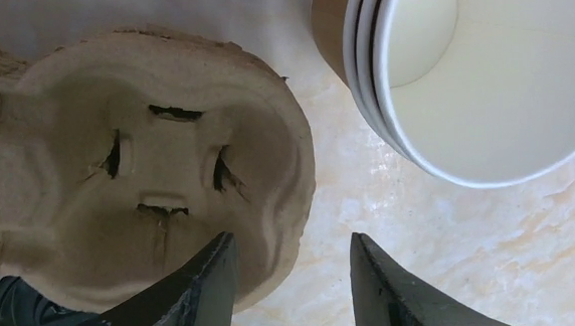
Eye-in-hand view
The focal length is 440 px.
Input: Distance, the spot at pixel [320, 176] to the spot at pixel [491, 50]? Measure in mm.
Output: 112 mm
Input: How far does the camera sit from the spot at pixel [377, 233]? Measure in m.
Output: 0.278 m
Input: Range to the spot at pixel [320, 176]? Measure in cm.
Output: 25.3 cm
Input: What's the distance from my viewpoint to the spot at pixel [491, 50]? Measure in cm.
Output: 17.9 cm
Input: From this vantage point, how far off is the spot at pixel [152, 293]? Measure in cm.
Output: 9.3 cm
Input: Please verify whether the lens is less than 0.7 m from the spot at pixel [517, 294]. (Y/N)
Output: Y
